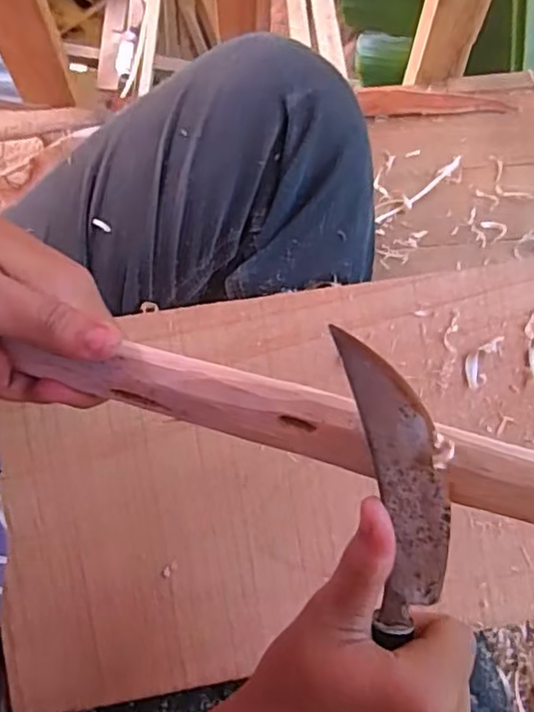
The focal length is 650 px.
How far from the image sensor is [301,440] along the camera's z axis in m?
0.240

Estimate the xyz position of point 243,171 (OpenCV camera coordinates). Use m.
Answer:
(-0.012, -0.097, 0.361)

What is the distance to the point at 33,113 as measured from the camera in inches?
24.56

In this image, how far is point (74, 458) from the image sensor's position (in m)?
0.347

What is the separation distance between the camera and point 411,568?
0.230m

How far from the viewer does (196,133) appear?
367 millimetres

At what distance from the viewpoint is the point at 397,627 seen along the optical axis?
0.236 metres

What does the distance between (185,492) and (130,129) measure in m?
0.211

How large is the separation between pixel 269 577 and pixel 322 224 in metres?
0.202

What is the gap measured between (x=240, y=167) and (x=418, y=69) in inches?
16.82

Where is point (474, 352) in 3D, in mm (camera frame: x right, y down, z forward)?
(117, -1, 366)

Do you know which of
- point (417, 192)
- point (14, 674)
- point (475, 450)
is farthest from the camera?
point (417, 192)

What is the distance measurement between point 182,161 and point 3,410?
164 millimetres

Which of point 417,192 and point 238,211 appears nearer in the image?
point 238,211

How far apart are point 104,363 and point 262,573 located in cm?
15.9

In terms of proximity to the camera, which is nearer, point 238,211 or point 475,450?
point 475,450

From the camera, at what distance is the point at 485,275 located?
0.377 m

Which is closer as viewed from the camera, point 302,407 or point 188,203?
point 302,407

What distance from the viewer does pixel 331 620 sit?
23.2cm

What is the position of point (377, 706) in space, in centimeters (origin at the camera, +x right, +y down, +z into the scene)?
(3.7, 11.8, 21.0)

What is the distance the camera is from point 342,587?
0.231 meters

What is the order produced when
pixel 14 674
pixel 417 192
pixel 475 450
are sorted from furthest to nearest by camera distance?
pixel 417 192
pixel 14 674
pixel 475 450

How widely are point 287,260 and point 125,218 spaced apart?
9.5 centimetres
